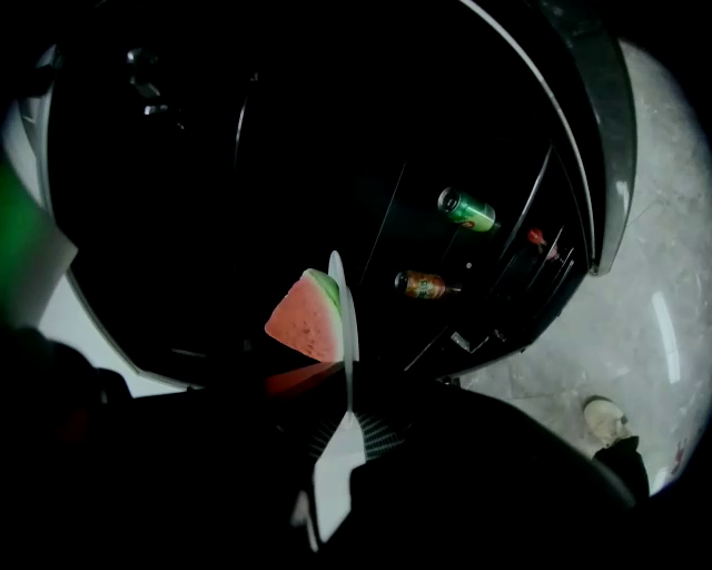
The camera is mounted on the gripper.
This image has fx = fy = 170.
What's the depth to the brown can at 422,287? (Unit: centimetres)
36.7 cm
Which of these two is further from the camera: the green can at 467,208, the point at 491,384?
the point at 491,384
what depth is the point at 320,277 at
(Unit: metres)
0.115 m
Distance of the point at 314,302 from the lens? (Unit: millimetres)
118 mm
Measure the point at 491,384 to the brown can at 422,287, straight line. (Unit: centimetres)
67.8 cm
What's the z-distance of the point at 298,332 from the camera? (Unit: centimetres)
12.9 cm
